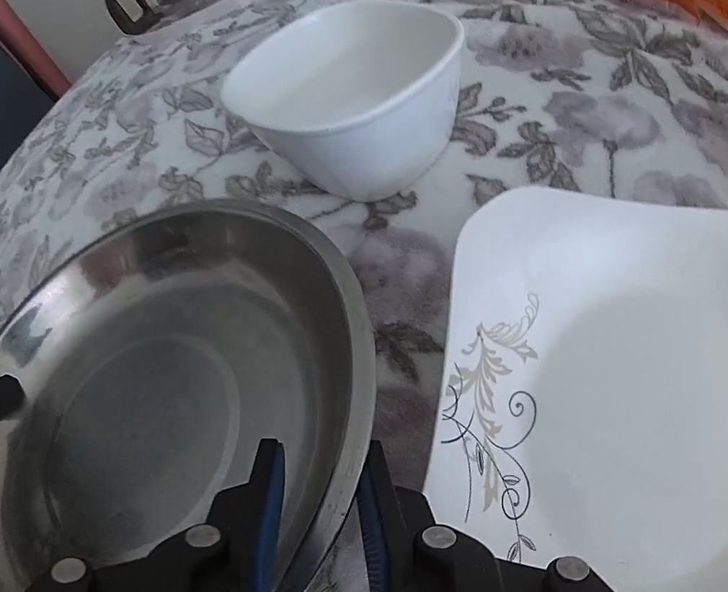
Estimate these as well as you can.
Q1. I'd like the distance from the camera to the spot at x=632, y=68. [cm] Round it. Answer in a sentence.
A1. The distance between the lens and the spot at x=632, y=68 is 21 cm.

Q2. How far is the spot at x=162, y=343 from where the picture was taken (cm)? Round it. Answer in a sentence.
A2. Along the camera's viewing axis, the spot at x=162, y=343 is 19 cm out.

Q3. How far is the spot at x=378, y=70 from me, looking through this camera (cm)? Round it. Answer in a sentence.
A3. Judging by eye, the spot at x=378, y=70 is 24 cm from the camera.

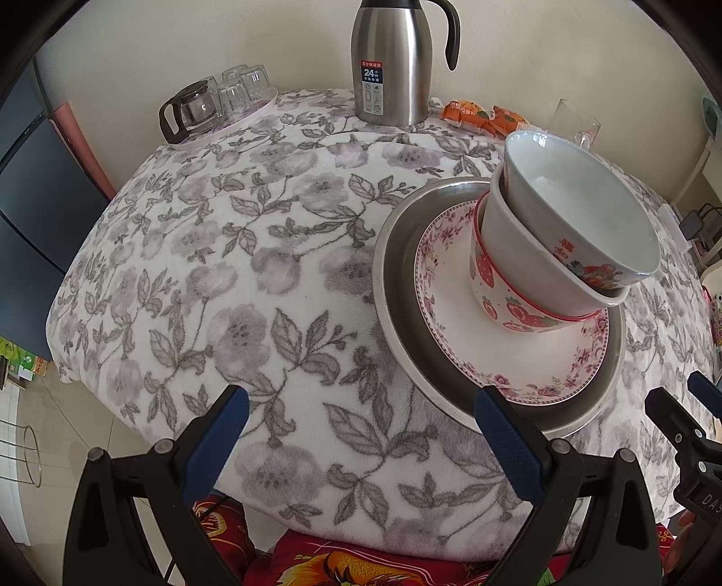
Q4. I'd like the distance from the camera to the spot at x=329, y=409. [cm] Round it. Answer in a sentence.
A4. The distance between the lens and the spot at x=329, y=409 is 21 cm.

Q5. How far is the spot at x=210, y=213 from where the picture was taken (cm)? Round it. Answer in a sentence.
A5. Along the camera's viewing axis, the spot at x=210, y=213 is 31 cm out.

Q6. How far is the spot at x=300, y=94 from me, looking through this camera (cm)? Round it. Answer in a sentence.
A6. Judging by eye, the spot at x=300, y=94 is 47 cm from the camera.

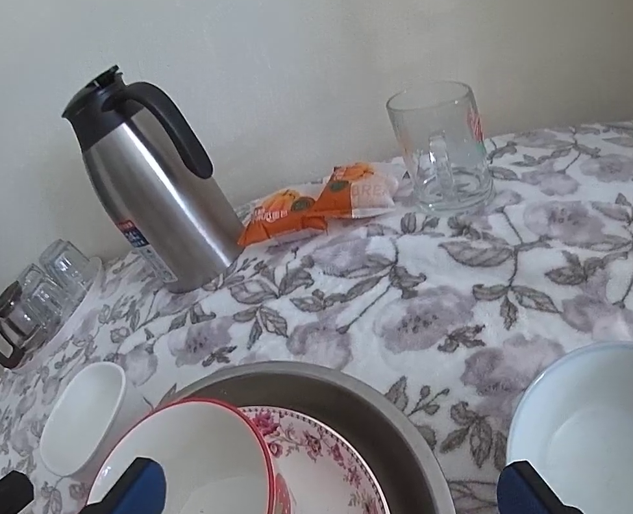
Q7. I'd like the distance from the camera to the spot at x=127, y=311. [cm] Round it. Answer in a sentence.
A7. The distance between the lens and the spot at x=127, y=311 is 50 cm.

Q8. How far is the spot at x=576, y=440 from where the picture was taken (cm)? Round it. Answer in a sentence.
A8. Along the camera's viewing axis, the spot at x=576, y=440 is 15 cm out.

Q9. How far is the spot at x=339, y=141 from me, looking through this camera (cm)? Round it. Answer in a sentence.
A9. Judging by eye, the spot at x=339, y=141 is 55 cm from the camera.

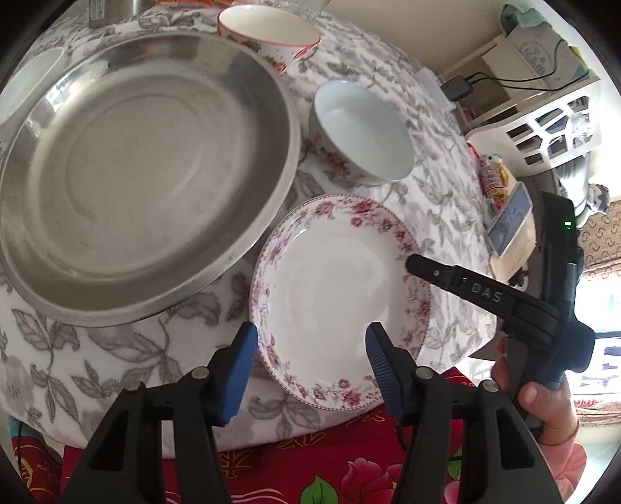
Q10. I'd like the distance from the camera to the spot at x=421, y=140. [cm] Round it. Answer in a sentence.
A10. The distance between the lens and the spot at x=421, y=140 is 30 cm.

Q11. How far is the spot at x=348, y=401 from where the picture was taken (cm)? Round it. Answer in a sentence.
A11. Along the camera's viewing axis, the spot at x=348, y=401 is 17 cm out.

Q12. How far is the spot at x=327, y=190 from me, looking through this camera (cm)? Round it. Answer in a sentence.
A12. Judging by eye, the spot at x=327, y=190 is 21 cm from the camera.

